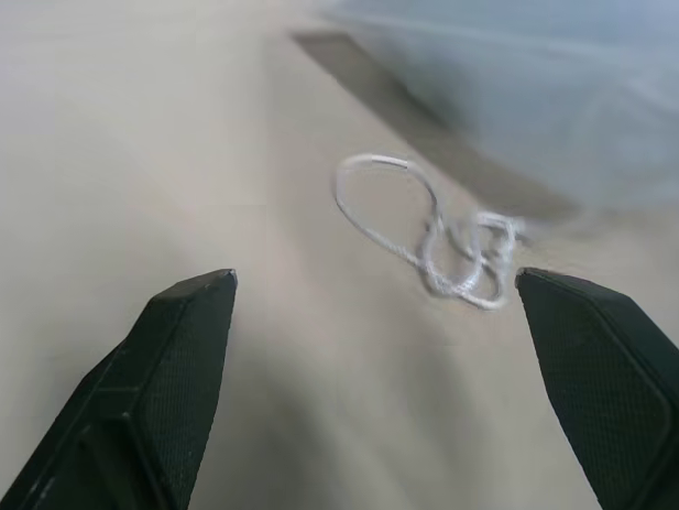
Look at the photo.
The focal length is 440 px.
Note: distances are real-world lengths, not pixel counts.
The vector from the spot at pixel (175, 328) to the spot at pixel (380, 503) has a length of 7.4 cm.
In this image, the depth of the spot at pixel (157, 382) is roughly 6.3 cm.
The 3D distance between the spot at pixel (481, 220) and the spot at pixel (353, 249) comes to 6.0 cm.
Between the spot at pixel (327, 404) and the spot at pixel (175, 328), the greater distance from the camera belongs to the spot at pixel (327, 404).
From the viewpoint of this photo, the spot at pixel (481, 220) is 18.5 cm away.
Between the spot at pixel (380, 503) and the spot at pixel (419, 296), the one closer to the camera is the spot at pixel (380, 503).
